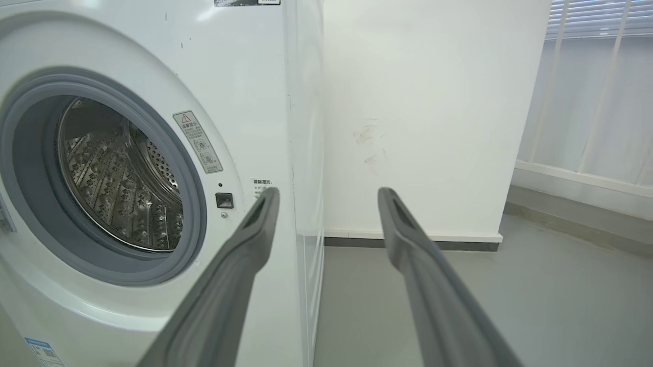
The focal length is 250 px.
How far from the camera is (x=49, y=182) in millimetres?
425

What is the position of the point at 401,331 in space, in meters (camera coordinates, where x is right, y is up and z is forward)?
(0.211, -0.416, 0.686)

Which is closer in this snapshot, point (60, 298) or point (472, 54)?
point (60, 298)

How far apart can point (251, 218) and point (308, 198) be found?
35.6 cm

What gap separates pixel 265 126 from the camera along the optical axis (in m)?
0.28

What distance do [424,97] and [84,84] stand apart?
2.754ft

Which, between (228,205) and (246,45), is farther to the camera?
(228,205)

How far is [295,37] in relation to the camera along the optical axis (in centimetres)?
28.3

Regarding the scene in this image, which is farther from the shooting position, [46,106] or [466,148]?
[466,148]

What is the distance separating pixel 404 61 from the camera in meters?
0.80

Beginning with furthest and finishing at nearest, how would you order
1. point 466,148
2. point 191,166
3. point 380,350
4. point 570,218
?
point 570,218
point 466,148
point 380,350
point 191,166

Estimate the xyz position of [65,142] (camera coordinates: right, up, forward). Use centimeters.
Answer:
(-48.5, 7.1, 44.7)

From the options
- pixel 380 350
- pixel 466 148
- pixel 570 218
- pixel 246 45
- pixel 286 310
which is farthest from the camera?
pixel 570 218

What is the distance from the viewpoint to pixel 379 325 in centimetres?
70.4

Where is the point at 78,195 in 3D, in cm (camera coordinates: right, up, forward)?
(-49.2, -2.9, 48.0)

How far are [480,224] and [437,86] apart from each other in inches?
21.49

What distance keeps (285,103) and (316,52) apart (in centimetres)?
28.5

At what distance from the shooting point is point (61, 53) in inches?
11.42

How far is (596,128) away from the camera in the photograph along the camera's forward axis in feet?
3.73

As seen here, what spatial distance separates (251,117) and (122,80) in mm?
172

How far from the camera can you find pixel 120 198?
0.66 meters

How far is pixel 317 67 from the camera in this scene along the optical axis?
20.87 inches

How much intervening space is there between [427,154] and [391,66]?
0.33 m
